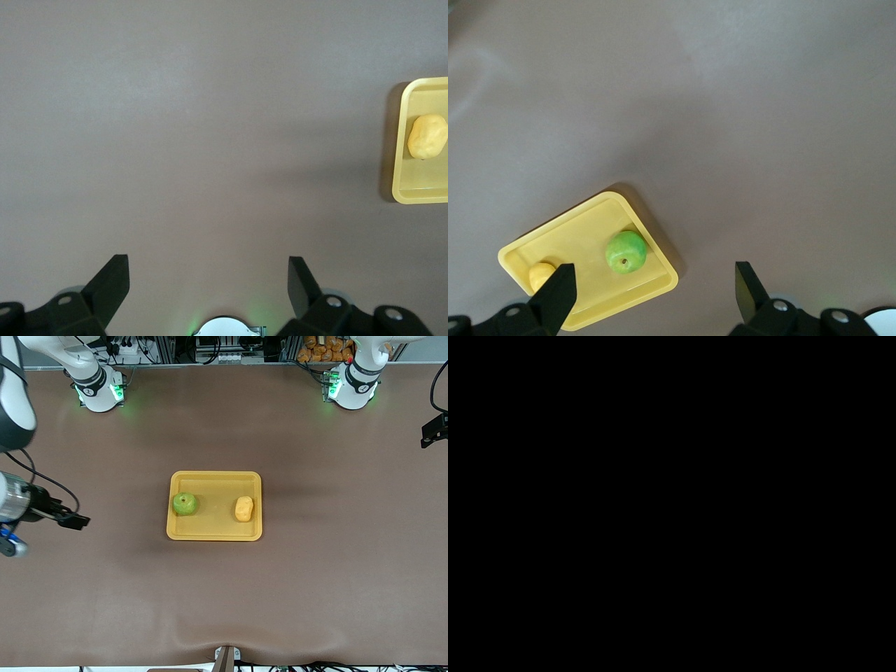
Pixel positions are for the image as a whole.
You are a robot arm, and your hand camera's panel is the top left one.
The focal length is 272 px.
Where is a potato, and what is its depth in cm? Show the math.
Pixel: (427, 136)
Edges: (427, 114), (427, 158)
Span in the image = 158 − 114 = 44 px
True span ≈ 8.9 cm
Distance = focal length × true span ÷ span in the image = 272 × 8.9 ÷ 44 = 55.0 cm
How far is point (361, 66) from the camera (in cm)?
54.5
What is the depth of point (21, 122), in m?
0.593
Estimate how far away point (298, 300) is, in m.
0.130
